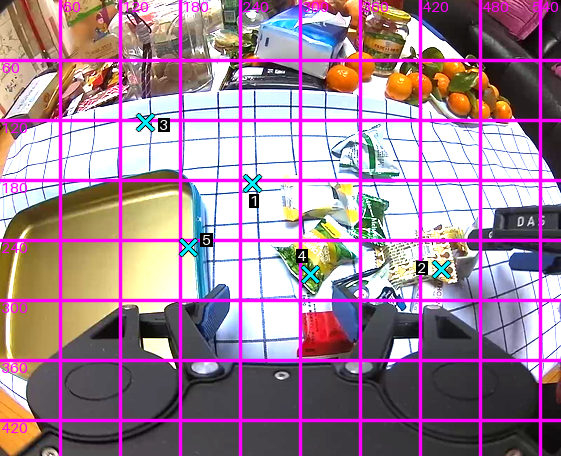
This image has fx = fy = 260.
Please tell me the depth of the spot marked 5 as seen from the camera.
9.1 inches.
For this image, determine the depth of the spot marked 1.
10.5 inches.
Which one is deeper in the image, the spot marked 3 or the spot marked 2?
The spot marked 3.
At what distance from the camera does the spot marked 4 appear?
7.8 inches.
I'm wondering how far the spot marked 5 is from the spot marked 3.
6.5 inches.
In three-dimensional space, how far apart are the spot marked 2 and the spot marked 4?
4.4 inches.
